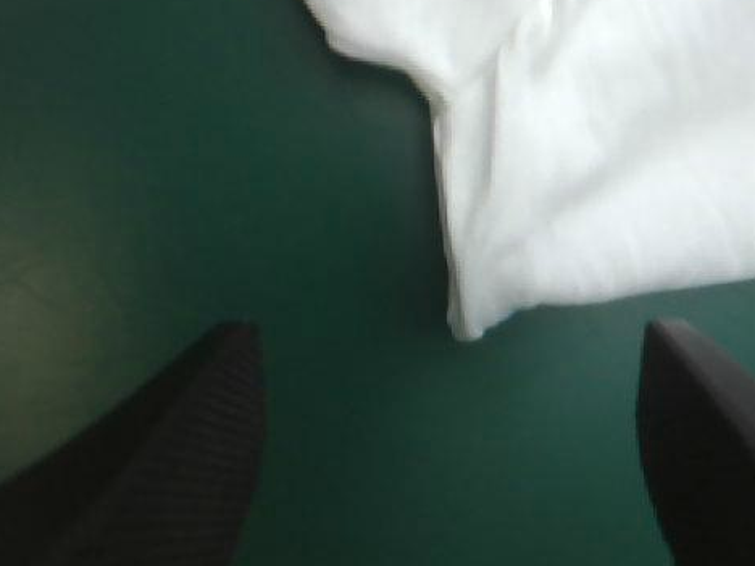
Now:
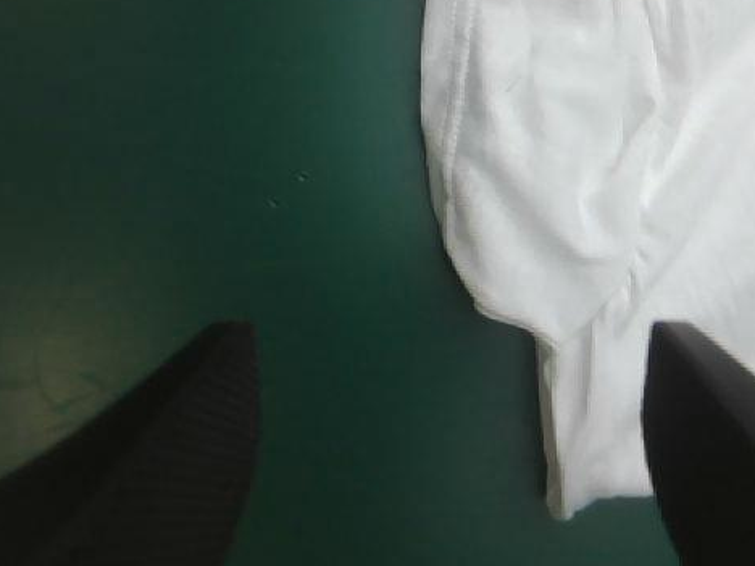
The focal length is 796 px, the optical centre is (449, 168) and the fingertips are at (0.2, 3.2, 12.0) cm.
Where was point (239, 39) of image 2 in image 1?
out of view
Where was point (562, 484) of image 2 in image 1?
[461, 289]
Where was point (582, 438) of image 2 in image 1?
[485, 220]
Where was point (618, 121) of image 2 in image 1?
out of view
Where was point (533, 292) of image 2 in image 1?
[409, 11]
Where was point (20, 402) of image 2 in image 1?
out of view
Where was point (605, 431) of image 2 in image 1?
[520, 211]
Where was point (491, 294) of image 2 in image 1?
[347, 18]
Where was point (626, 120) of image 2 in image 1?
out of view
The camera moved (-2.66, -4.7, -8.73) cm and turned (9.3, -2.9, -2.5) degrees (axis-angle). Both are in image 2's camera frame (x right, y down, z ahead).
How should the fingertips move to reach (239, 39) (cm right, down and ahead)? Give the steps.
Match in image 1: out of view, so can't triangulate
Estimated depth ≈ 29.0 cm
Right of the camera = (x − centre x) × depth ÷ focal length = (239 − 449) × 29.0 ÷ 796 = -7.7 cm
Down from the camera = (y − centre y) × depth ÷ focal length = (39 − 168) × 29.0 ÷ 796 = -4.7 cm
Offset = (right, down, depth) − fingertips = (-7.7, -4.7, 29.0) − (0.2, 3.2, 12.0) = (-7.9, -7.9, 17.0) cm
Would the fingertips close on that exact spot? no
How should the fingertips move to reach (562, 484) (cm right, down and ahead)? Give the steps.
Match in image 1: (461, 289)
Lens distortion: small
Corrected for the turn = (461, 289) rotated by (-9.3, 2.9, 2.5) degrees = (494, 427)
Parallax in x = 494 − 562 = -68 px
Pixels from centre = 494 − 449 = 45 px
Depth = (focal length × move right − pixels from centre × move ahead) ÷ parallax = (796 × (-2.66) − 45 × (-8.73)) ÷ (-68) = (-2117.36 − (-392.85)) ÷ (-68) = -1724.51 ÷ (-68) = 25.4 cm
Right of the camera = (x − centre x) × depth ÷ focal length = (562 − 449) × 25.4 ÷ 796 = 3.6 cm
Down from the camera = (y − centre y) × depth ÷ focal length = (484 − 168) × 25.4 ÷ 796 = 10.1 cm
Offset = (right, down, depth) − fingertips = (3.6, 10.1, 25.4) − (0.2, 3.2, 12.0) = (3.4, 6.9, 13.4) cm
Would the fingertips close on that exact spot? no
